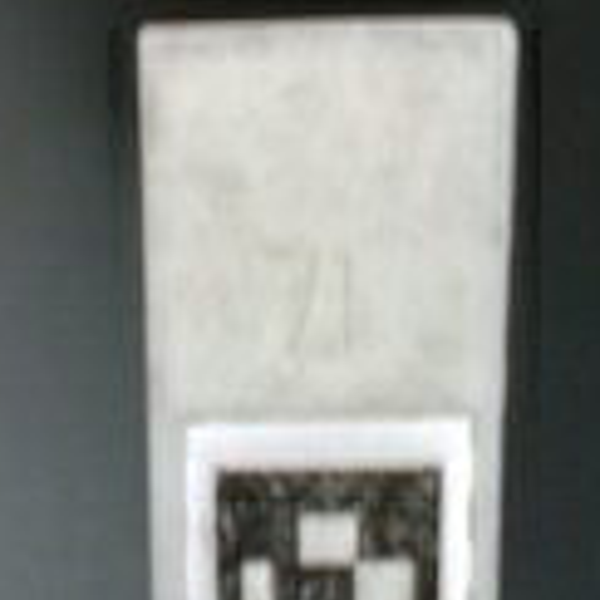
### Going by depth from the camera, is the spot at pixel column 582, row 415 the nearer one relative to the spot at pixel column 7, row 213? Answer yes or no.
No.

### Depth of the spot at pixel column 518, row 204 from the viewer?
12.3 centimeters.

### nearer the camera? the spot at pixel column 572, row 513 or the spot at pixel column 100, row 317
The spot at pixel column 100, row 317.

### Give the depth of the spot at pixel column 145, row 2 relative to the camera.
10.3 centimeters.

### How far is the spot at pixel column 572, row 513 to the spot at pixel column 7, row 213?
10.0 centimeters.

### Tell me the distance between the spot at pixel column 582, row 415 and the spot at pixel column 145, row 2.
8.4 centimeters.

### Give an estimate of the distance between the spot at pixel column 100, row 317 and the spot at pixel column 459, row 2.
5.8 centimeters.

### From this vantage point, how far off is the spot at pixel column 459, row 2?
11.3 centimeters.

